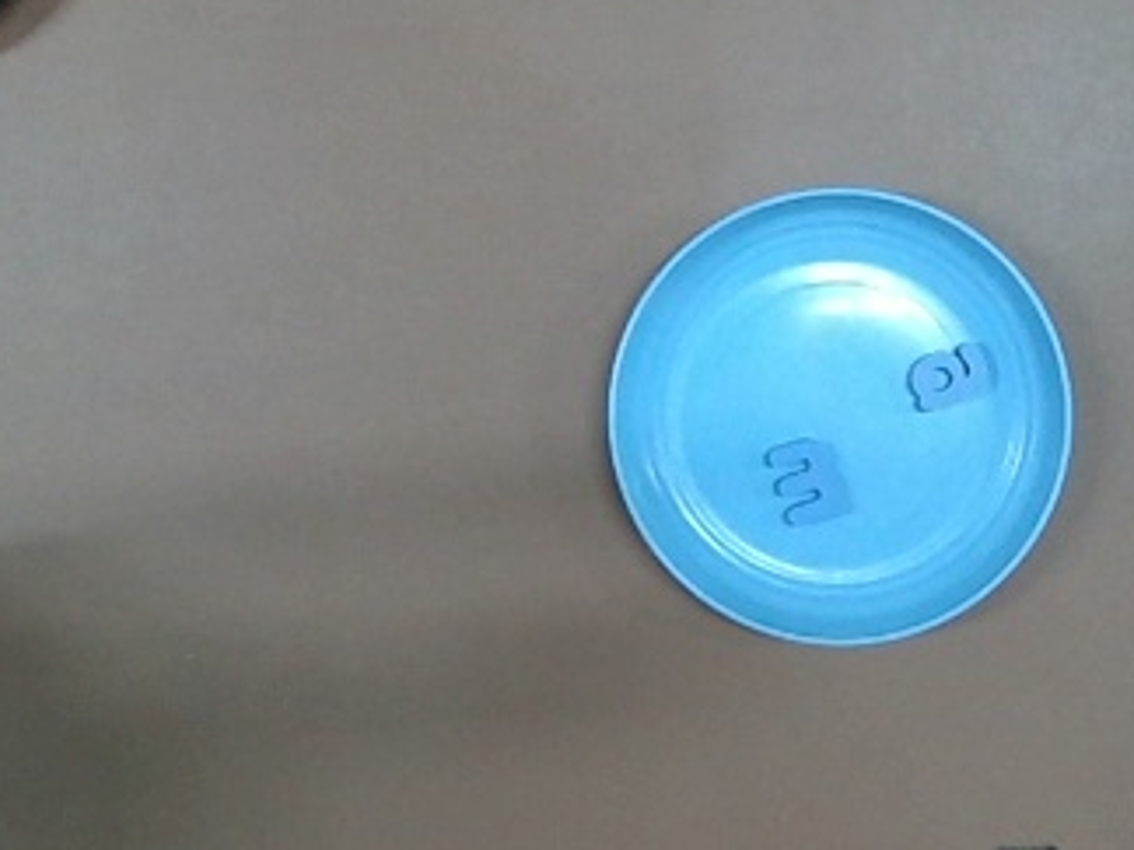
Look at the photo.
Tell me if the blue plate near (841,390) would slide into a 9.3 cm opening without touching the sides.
no

